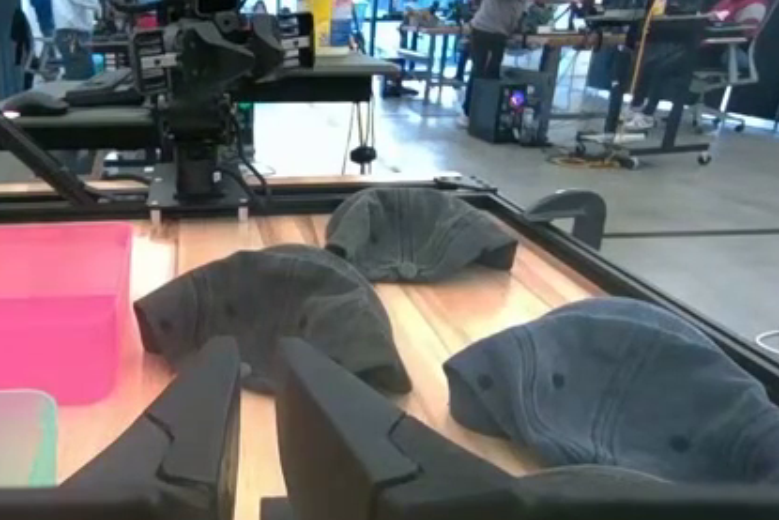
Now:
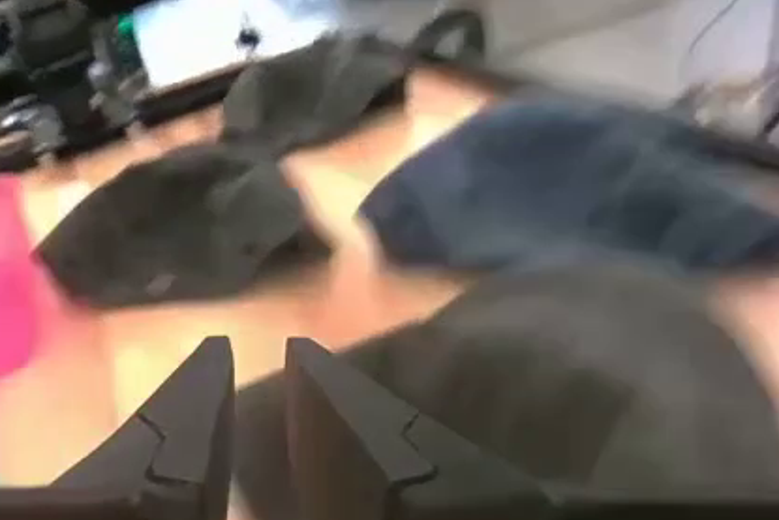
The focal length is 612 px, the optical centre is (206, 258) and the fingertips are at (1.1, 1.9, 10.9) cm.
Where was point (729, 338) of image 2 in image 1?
out of view
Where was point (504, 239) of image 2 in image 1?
[581, 436]
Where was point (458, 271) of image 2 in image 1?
[527, 453]
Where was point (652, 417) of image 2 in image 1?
out of view
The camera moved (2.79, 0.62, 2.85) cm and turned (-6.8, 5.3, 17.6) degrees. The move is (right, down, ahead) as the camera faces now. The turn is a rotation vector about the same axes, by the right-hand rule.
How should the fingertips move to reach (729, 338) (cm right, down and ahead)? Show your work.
In image 1: out of view, so can't triangulate
Depth ≈ 23.3 cm
Right of the camera ≈ 20.2 cm
Down from the camera ≈ 3.1 cm
From the fingertips = (right, down, depth) - fingertips = (20.2, 3.1, 23.3) - (1.1, 1.9, 10.9) = (19.1, 1.2, 12.4) cm
Between the fingers? no
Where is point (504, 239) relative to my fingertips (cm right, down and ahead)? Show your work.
In image 1: (581, 436)
Lens distortion: small, but the shift is too small to rely on once the turn is undone
Depth ≈ 33.1 cm
Right of the camera = (x - centre x) * depth / focal length = (504 - 206) * 33.1 / 612 = 16.1 cm
Down from the camera = (y - centre y) * depth / focal length = (239 - 258) * 33.1 / 612 = -1.0 cm
From the fingertips = (right, down, depth) - fingertips = (16.1, -1.0, 33.1) - (1.1, 1.9, 10.9) = (15.0, -2.9, 22.2) cm
Between the fingers? no
